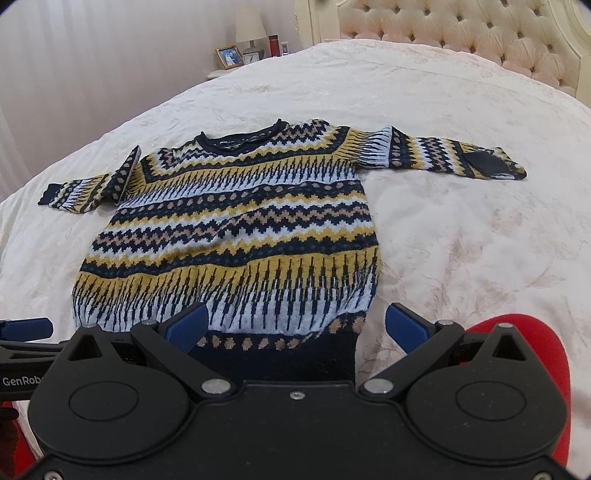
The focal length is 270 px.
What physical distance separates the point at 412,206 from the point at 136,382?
1.103 ft

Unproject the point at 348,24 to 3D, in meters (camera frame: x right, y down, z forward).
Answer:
(0.265, -1.158, 1.103)

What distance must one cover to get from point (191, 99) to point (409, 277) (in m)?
0.817

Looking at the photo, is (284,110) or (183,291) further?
(284,110)

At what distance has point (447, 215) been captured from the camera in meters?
0.307

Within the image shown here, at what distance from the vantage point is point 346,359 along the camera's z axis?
0.177 m

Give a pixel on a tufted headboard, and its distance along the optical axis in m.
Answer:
(461, 33), 0.804 m

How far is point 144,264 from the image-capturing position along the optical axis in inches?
11.84

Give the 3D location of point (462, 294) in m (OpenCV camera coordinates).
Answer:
(0.161, 0.051, 0.232)

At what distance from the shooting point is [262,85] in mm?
733

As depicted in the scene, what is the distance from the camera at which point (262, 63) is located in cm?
96.4

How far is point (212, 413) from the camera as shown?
4.7cm

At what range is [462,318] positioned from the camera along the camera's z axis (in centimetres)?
21.6

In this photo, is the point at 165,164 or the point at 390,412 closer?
the point at 390,412

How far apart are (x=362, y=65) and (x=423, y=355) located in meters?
1.029

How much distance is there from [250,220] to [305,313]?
134 mm

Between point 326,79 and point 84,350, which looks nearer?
point 84,350

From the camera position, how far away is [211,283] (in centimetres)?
27.1
